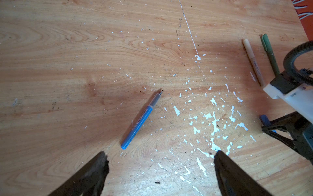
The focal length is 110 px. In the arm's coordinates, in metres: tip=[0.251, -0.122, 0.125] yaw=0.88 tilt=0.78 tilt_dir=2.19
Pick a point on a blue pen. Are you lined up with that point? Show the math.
Blue pen: pixel (140, 118)
Going straight down, the gripper lands at: (142, 142)
Offset right in the image ≈ -0.006 m
Offset up in the image ≈ 0.038 m
Image right, in the arm's axes = (cos(yaw), sin(yaw)) = (cos(0.88), sin(0.88)) = (0.637, 0.771)
Image up, in the arm's axes = (-sin(yaw), cos(yaw)) = (-0.771, 0.637)
Move = offset right × image right + offset up × image up = -0.006 × (0.637, 0.771) + 0.038 × (-0.771, 0.637) = (-0.033, 0.020) m
Goal = tip + move = (0.251, -0.122) + (-0.033, 0.020) = (0.218, -0.102) m
Length of the move = √((-0.033)² + 0.020²) = 0.039 m
Lined up (within 0.02 m)? 0.039 ≥ 0.02, so no
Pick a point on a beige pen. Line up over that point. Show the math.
Beige pen: pixel (253, 62)
Going straight down, the gripper lands at: (142, 142)
Offset right in the image ≈ 0.309 m
Offset up in the image ≈ 0.192 m
Image right, in the arm's axes = (cos(yaw), sin(yaw)) = (cos(0.88), sin(0.88)) = (0.637, 0.771)
Image up, in the arm's axes = (-sin(yaw), cos(yaw)) = (-0.771, 0.637)
Move = offset right × image right + offset up × image up = 0.309 × (0.637, 0.771) + 0.192 × (-0.771, 0.637) = (0.049, 0.361) m
Goal = tip + move = (0.251, -0.122) + (0.049, 0.361) = (0.300, 0.239) m
Length of the move = √(0.049² + 0.361²) = 0.364 m
Already lined up (within 0.02 m)? 0.364 ≥ 0.02, so no
